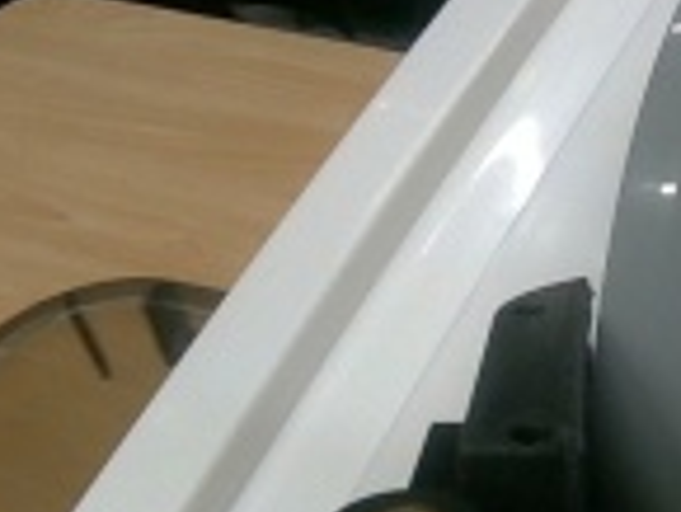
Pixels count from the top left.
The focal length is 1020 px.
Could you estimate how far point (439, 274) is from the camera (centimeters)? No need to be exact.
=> About 15 cm from the camera.
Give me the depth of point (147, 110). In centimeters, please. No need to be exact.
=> I'd estimate 63 cm.
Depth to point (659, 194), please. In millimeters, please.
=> The camera is 88 mm from point (659, 194).
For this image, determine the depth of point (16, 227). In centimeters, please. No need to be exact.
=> About 56 cm from the camera.
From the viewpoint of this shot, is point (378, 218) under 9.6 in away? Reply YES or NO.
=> YES
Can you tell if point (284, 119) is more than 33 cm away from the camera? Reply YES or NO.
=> YES
